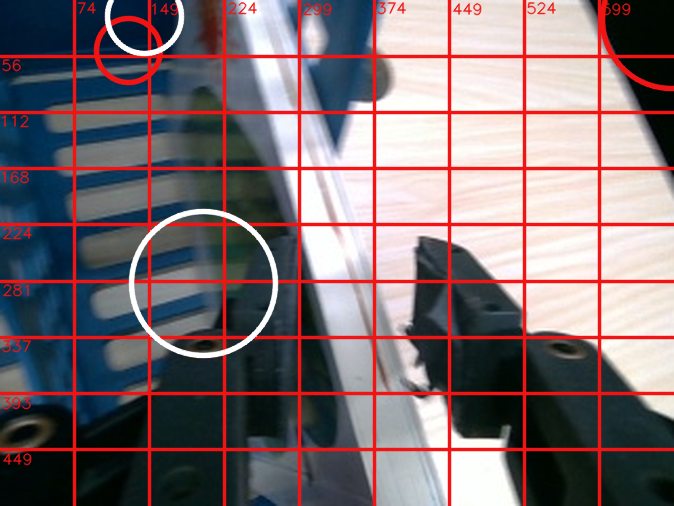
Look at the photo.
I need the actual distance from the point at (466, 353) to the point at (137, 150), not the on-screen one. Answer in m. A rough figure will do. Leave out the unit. 0.21
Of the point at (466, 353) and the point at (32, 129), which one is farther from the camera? point at (32, 129)
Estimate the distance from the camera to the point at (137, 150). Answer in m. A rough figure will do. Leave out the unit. 0.23
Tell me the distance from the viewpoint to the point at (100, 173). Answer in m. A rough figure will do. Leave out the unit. 0.22
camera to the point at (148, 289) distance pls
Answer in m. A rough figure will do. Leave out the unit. 0.21
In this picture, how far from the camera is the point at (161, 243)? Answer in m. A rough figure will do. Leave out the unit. 0.22
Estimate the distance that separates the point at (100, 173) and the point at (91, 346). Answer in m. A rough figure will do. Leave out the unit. 0.08
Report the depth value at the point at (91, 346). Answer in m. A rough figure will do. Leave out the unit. 0.20
